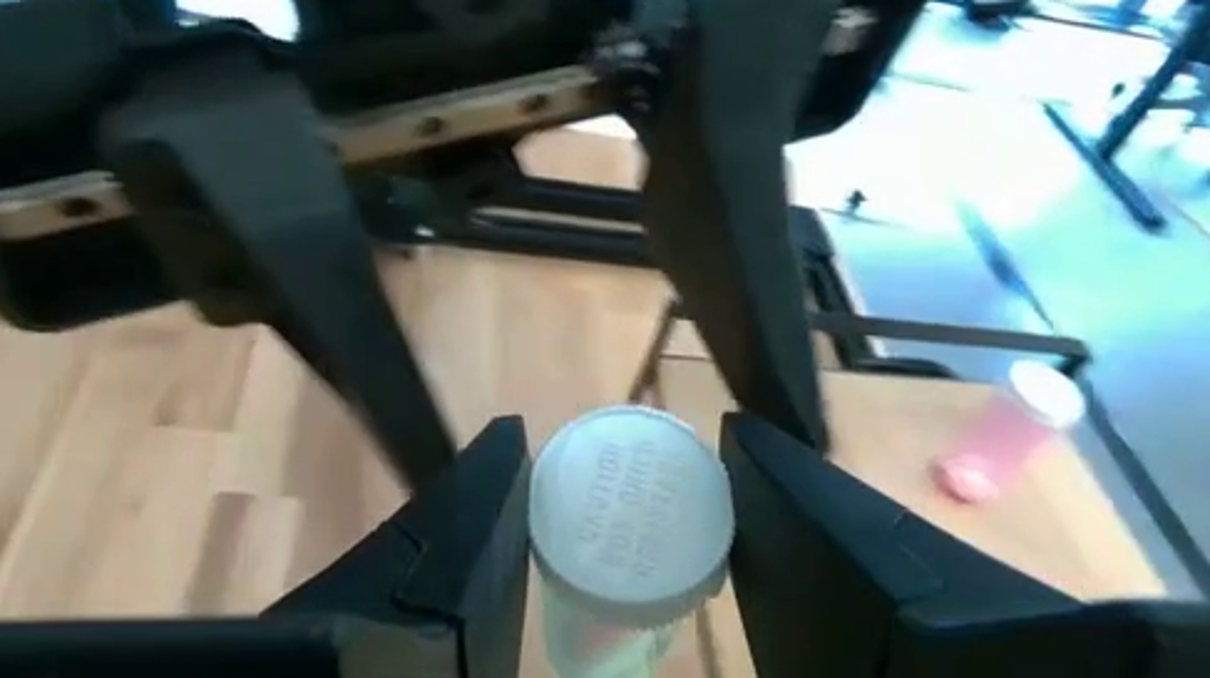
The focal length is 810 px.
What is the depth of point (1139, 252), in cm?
244.0
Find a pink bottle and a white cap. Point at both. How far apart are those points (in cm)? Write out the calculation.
Pink bottle: pixel (1037, 406), depth ≈ 28.8 cm
White cap: pixel (632, 510), depth ≈ 9.1 cm
Offset across the image ≈ 16.6 cm
Depth offset = 28.8 - 9.1 = 19.7 cm
Straight-line distance = sqrt(offset across the image^2 + depth offset^2) = sqrt(16.6^2 + 19.7^2) = 25.8 cm
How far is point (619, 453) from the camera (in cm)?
9.4
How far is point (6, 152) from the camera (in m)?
0.122
